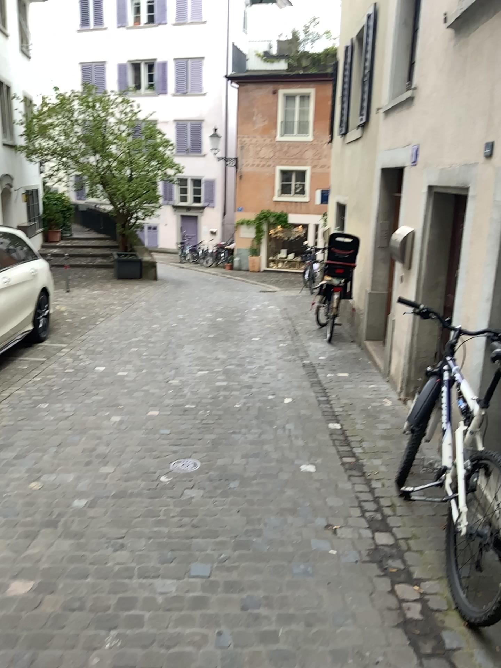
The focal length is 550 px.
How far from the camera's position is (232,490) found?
3156mm

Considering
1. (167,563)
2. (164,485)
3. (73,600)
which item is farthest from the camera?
(164,485)

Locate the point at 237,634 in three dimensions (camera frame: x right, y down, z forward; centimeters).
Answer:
(-4, 114, 206)

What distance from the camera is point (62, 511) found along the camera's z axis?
2.91 m

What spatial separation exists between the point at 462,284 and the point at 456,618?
8.17 feet

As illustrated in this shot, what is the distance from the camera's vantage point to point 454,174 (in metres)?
3.61

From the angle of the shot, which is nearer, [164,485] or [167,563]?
[167,563]

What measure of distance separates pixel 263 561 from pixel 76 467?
4.85 ft

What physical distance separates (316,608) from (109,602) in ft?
2.70

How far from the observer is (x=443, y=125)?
367cm

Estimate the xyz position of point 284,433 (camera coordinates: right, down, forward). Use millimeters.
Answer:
(251, 766, 3990)

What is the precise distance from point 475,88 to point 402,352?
2.16 meters

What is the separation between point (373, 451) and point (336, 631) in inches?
67.8

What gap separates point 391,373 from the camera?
4.96m

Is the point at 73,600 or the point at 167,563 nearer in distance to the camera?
the point at 73,600

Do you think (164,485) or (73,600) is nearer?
(73,600)

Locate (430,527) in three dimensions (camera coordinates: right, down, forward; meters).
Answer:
(0.91, 1.00, 2.78)

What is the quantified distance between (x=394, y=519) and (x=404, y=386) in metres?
2.04

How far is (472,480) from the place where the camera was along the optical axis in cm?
248

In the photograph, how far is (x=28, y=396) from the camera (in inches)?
184

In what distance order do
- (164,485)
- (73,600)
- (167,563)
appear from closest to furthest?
(73,600), (167,563), (164,485)

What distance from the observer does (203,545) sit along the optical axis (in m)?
2.62

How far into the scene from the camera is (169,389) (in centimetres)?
498
